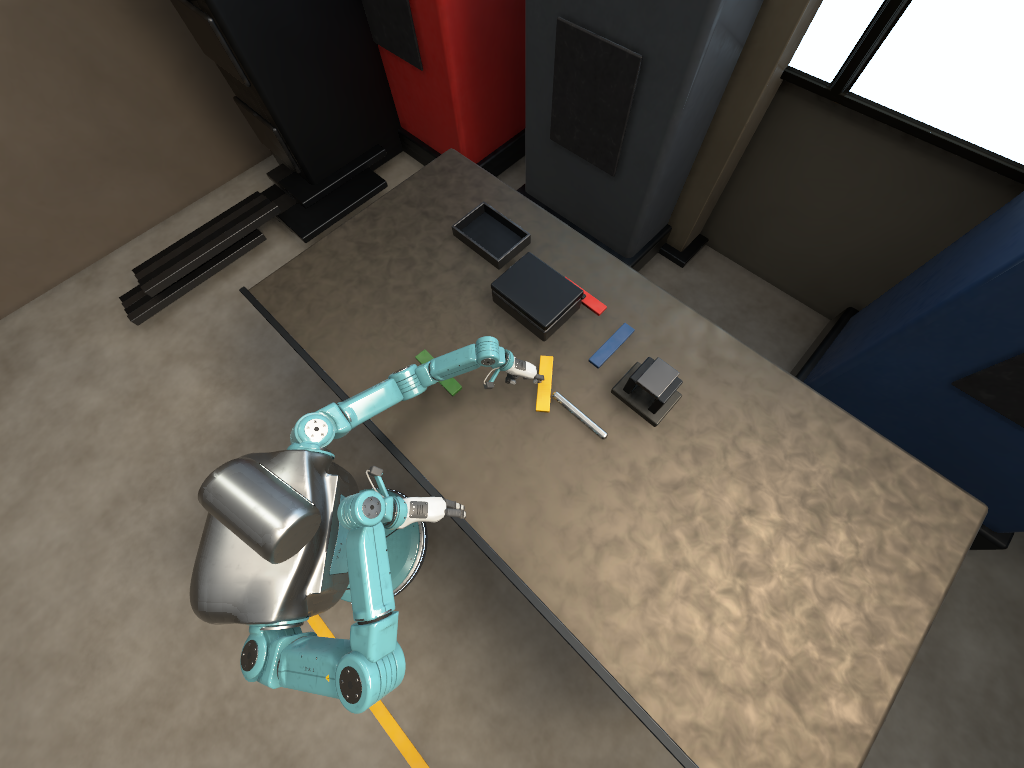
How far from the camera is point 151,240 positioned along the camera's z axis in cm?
274.0

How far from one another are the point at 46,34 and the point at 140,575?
2.69m

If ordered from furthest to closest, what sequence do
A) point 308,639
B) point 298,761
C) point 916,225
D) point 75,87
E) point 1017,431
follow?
point 75,87, point 916,225, point 298,761, point 1017,431, point 308,639

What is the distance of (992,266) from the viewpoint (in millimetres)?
1172

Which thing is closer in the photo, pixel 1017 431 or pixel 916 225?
pixel 1017 431

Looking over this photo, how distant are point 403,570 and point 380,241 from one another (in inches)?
52.62

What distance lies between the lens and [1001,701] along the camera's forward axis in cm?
161.2

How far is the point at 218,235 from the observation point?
2472mm

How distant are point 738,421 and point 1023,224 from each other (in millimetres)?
1021

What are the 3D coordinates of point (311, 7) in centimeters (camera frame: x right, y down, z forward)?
(-103.4, -194.1, 205.6)

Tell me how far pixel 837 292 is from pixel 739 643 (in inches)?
80.40

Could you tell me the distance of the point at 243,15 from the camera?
6.199 ft

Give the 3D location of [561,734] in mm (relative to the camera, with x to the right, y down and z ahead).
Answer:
(200, 1418, 1613)

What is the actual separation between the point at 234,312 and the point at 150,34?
1.55m

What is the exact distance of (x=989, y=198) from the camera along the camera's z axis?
1.53m

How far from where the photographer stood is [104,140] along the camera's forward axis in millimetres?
2346

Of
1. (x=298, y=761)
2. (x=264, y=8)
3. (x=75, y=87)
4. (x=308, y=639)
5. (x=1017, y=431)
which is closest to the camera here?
(x=308, y=639)

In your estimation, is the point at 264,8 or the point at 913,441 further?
the point at 264,8

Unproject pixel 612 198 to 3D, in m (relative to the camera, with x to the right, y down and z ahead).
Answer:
(0.527, -0.973, 2.091)

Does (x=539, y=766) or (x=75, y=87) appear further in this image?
(x=75, y=87)

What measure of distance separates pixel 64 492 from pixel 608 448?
2.77 m

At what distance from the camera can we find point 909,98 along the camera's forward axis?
4.842ft

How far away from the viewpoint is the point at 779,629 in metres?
1.04
